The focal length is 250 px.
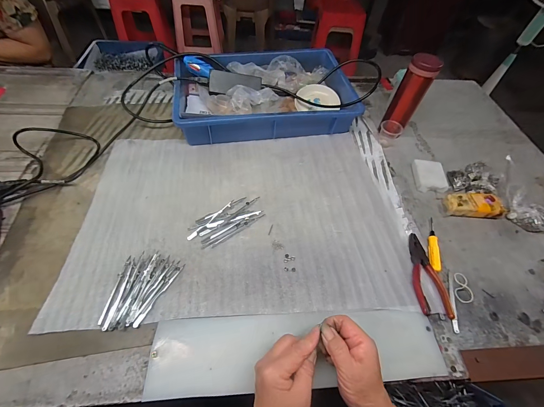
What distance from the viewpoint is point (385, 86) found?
0.772m

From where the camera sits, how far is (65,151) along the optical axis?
543 millimetres

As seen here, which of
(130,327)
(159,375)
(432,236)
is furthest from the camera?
(432,236)

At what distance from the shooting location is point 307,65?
722mm

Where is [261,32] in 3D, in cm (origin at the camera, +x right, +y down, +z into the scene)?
(-6.6, -111.4, 164.4)

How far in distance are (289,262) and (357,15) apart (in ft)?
5.266

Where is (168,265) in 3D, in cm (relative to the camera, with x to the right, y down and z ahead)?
(-16.9, 10.2, 41.4)

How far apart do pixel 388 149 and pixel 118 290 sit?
0.629 metres

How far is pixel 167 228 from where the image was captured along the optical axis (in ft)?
1.507

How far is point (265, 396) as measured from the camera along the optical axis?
257 mm

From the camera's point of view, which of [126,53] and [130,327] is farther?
[126,53]

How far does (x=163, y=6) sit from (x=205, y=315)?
194.7 cm

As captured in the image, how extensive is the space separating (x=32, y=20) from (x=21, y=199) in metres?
0.629

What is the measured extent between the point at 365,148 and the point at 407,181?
0.413 ft

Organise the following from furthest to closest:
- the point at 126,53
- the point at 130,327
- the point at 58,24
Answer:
the point at 58,24, the point at 126,53, the point at 130,327

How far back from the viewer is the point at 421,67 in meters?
0.516

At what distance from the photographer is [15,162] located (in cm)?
51.6

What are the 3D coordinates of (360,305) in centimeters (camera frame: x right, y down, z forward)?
(13.8, 15.9, 39.6)

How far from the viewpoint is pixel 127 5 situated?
4.668ft

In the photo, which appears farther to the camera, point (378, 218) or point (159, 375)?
point (378, 218)

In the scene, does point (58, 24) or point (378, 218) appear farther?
point (58, 24)

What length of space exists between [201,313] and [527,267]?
22.49 inches

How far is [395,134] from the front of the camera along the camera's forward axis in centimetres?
60.2
